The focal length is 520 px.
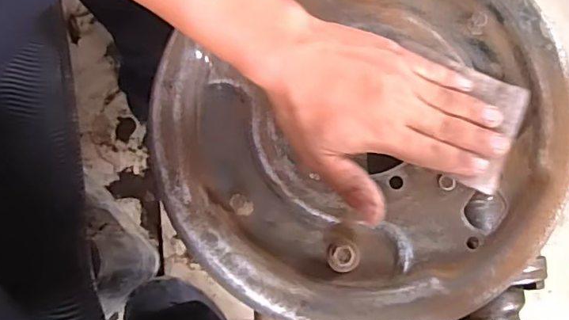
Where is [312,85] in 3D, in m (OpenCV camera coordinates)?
(0.019, -0.046, 0.318)

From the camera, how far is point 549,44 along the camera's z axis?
13.75 inches

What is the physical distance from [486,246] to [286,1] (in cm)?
20.9

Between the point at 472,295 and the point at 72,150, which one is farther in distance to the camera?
the point at 72,150

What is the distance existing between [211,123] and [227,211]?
0.067 meters

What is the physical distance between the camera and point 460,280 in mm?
335

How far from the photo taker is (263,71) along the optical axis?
1.042ft

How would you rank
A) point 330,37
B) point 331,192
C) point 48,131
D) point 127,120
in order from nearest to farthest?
point 330,37 < point 331,192 < point 48,131 < point 127,120

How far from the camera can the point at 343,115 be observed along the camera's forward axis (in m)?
0.321

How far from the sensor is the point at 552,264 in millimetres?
688

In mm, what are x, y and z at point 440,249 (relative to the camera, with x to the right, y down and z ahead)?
(108, 62, 349)

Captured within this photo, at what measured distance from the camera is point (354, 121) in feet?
1.060

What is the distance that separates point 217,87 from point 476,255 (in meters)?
0.222

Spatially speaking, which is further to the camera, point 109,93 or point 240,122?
point 109,93

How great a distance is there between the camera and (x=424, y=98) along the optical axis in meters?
0.345

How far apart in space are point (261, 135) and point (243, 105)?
27 mm

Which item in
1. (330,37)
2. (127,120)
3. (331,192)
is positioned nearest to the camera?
(330,37)

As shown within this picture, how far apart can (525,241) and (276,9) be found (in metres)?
0.219

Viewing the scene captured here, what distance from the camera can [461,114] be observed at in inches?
13.79

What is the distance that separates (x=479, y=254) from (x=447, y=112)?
10.0 cm

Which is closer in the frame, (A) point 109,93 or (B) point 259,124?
(B) point 259,124

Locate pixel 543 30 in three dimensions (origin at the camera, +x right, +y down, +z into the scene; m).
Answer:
(0.190, -0.095, 0.352)

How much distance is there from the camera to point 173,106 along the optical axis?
1.242 ft
